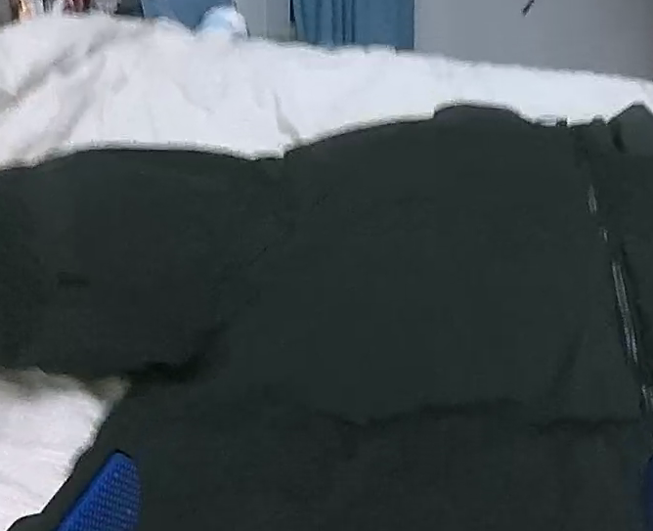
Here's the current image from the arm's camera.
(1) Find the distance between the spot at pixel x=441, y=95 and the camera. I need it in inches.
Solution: around 27.0 in
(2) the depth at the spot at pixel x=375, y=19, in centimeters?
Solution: around 201.1 cm
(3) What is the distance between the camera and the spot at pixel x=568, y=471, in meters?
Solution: around 0.246 m
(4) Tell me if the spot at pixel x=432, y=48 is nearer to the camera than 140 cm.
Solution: no
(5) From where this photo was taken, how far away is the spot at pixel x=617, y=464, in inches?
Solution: around 9.7 in
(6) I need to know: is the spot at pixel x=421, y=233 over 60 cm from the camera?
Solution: no
